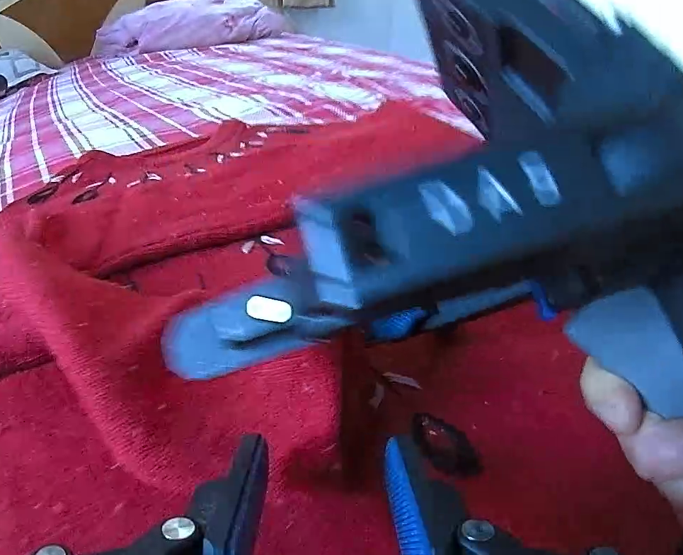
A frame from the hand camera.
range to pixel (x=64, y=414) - 14.2 centimetres.
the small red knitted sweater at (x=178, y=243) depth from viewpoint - 23.6 centimetres.
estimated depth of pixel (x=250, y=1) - 118.2 centimetres.
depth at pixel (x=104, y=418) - 13.2 centimetres.
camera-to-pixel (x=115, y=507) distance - 11.6 centimetres.
